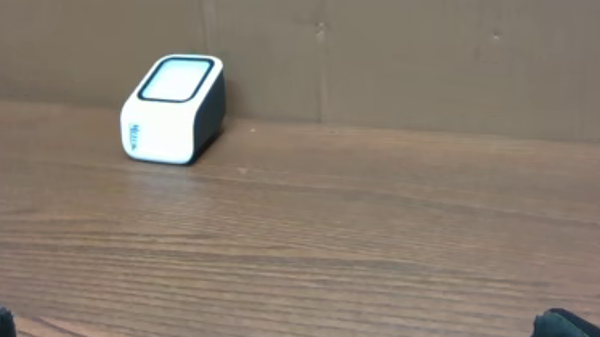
What's the range from the camera to the surface at <315, 45> in cm? Answer: 61.2 cm
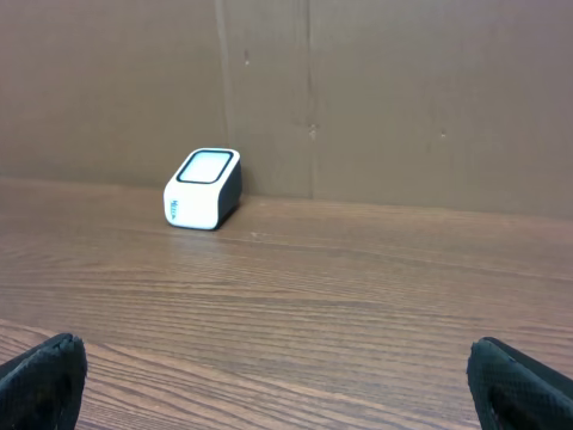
What's the range from the camera to the surface at <549, 238> in cm? Answer: 49.8 cm
